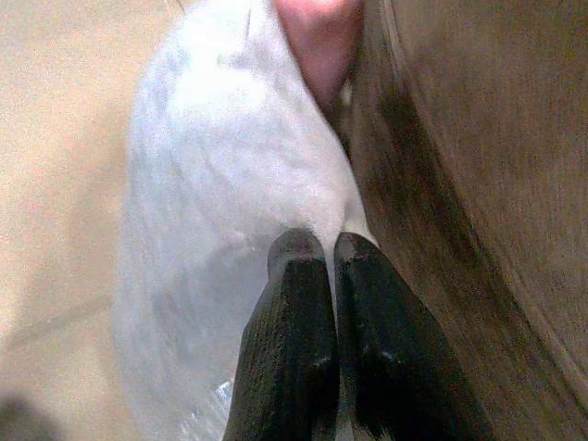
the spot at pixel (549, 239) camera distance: 5in
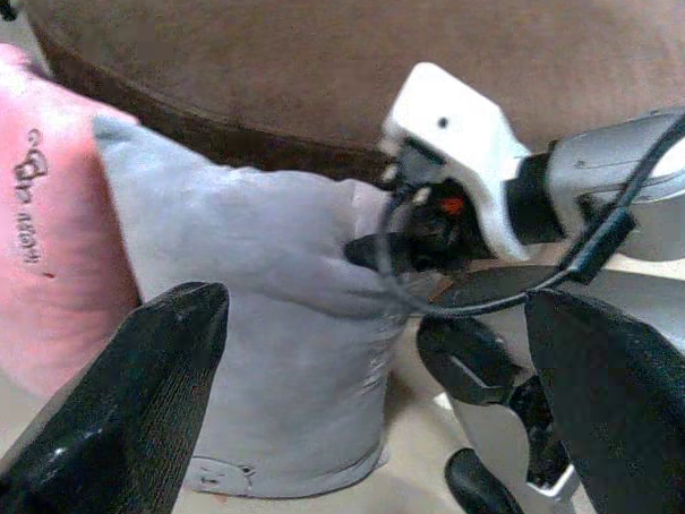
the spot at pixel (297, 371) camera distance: 14in
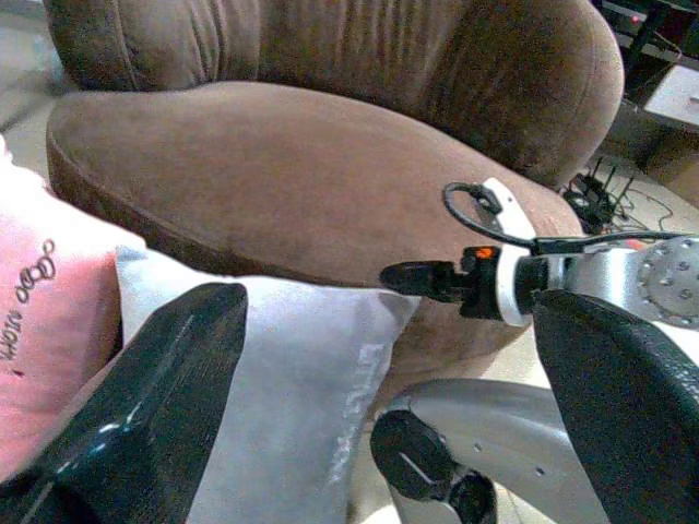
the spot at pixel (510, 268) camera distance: 12in
